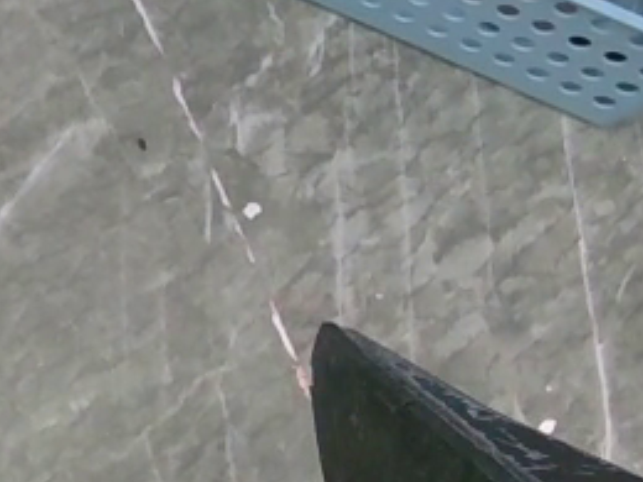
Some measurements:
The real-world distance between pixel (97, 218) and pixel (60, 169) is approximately twenty-five millimetres.
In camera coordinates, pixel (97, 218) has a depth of four hundred thirteen millimetres.
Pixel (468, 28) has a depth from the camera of four hundred fifty millimetres.
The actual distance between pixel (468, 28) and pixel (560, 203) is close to eighty-six millimetres.
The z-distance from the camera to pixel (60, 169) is four hundred thirteen millimetres.
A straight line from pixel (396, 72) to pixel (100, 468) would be two hundred ten millimetres long.
